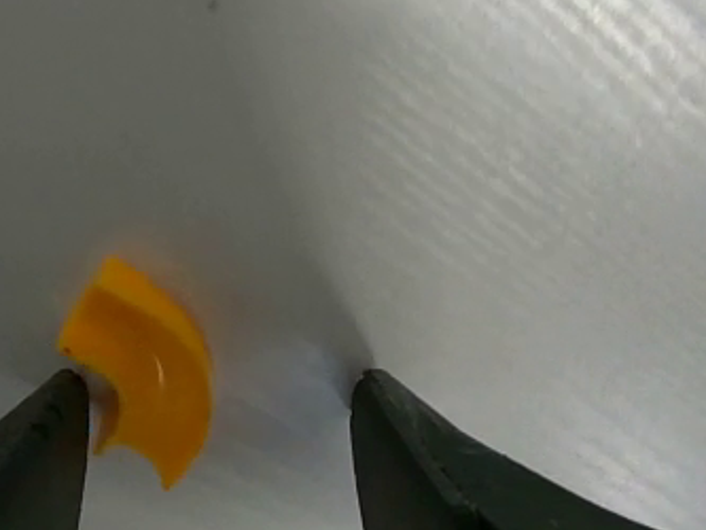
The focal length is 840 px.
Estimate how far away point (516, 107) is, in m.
0.12
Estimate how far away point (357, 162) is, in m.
0.13
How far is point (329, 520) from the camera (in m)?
0.16
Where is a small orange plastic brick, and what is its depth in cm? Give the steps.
Location: (128, 329)
Edges: (64, 326), (209, 422)
Size in the image = sqrt((209 - 64)^2 + (422 - 326)^2) = 174 px
True size: about 3.0 cm
Depth = focal length * true size / size in the image = 840 * 3.0 / 174 = 14.5 cm
